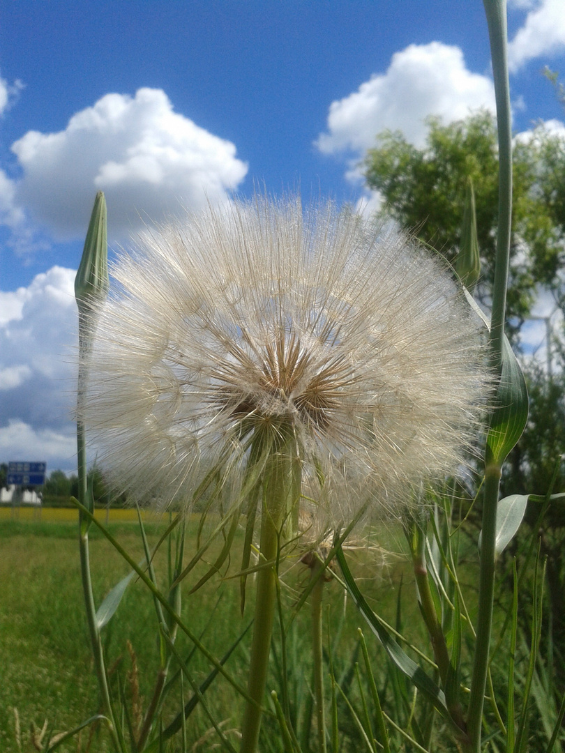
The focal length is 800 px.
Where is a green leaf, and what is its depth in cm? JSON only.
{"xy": [393, 645], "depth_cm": 19.0}
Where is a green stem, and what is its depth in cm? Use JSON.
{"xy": [483, 608], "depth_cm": 17.9}
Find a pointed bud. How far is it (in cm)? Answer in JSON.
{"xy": [94, 258], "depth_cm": 23.4}
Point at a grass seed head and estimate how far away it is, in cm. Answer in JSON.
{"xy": [283, 355], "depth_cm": 22.3}
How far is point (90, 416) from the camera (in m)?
0.219
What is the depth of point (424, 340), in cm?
21.2
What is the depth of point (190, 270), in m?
0.224
